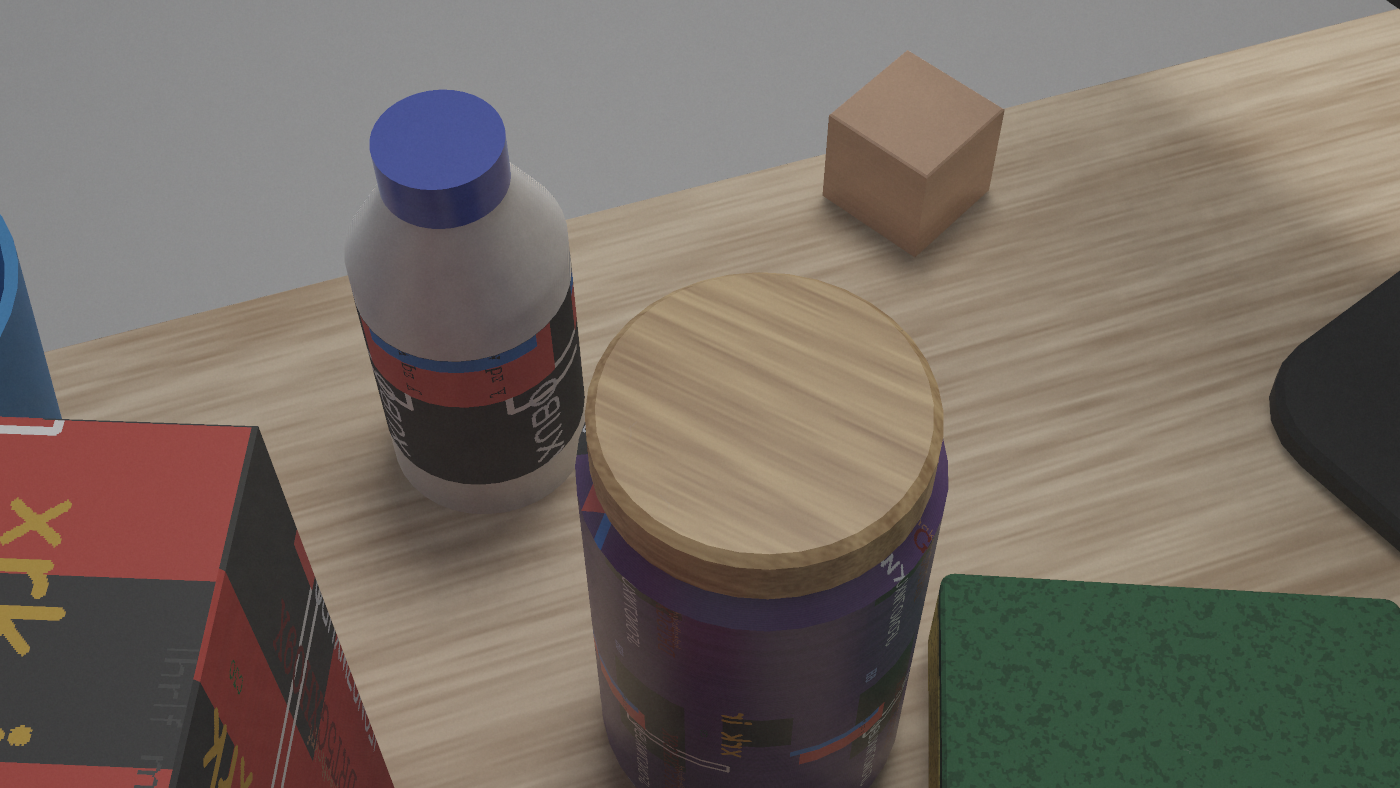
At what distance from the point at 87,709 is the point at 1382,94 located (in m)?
0.449

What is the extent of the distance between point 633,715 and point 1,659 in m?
0.154

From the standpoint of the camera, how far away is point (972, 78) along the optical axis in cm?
153.5

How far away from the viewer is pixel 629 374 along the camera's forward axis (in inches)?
13.15

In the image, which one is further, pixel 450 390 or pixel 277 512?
pixel 450 390

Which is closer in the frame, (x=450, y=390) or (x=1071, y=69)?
(x=450, y=390)

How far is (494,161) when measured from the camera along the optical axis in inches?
15.14

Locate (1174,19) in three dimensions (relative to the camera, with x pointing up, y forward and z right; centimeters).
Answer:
(33.5, 157.6, 42.4)

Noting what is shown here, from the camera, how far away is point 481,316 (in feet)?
1.320

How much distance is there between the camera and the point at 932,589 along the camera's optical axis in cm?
45.6

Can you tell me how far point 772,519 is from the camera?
31.6cm

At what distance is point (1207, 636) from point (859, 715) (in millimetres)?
95

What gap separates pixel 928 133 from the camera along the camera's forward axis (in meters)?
0.498

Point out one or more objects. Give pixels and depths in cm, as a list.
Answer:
- jar (758, 532): 31.4 cm

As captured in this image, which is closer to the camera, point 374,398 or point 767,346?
point 767,346

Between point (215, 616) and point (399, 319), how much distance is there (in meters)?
0.147

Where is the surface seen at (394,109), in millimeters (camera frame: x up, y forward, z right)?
(64, 394, -68)

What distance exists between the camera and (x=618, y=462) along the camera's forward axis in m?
0.323
